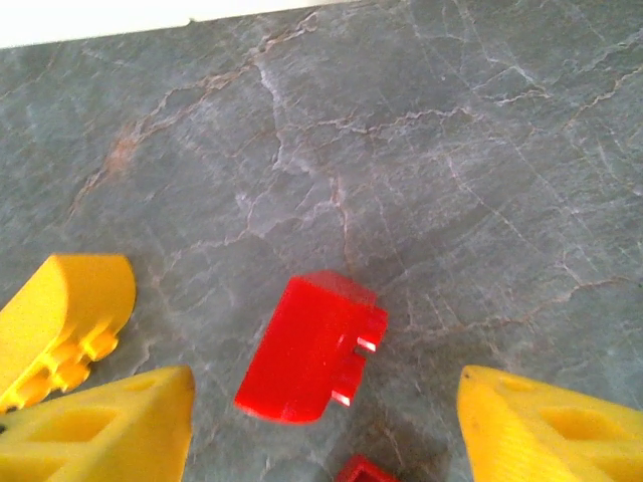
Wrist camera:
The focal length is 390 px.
> To approach the yellow brick near (65, 316) from the side facing the red brick near (312, 346), do I come in from the left or right, in the camera view?
Right
> If I drag the yellow brick near (65, 316) straight away from the red brick near (312, 346), which way does it move in the image, right or left?
Left
